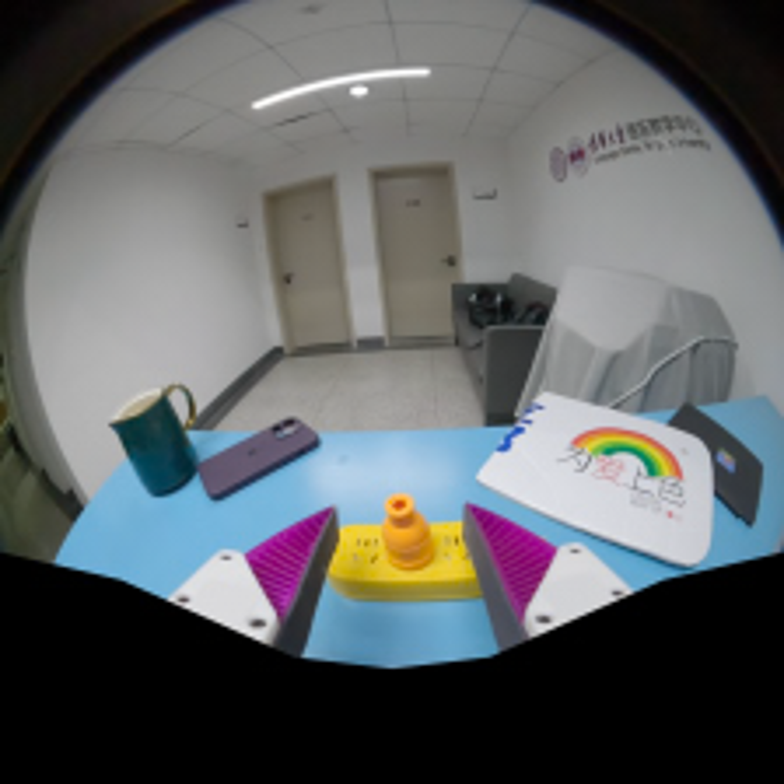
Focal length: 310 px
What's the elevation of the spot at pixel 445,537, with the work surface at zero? 3.6 cm
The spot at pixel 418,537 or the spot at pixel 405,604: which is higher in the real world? the spot at pixel 418,537
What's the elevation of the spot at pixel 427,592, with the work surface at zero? 1.7 cm
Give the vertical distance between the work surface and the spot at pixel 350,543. 3.4 cm
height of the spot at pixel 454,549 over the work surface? 3.6 cm
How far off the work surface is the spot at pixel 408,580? 3.4 cm
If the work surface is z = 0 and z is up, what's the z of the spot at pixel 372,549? 3.5 cm
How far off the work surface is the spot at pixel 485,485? 0.0 cm
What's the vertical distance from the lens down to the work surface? 22.6 cm
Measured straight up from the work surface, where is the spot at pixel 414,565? 4.3 cm
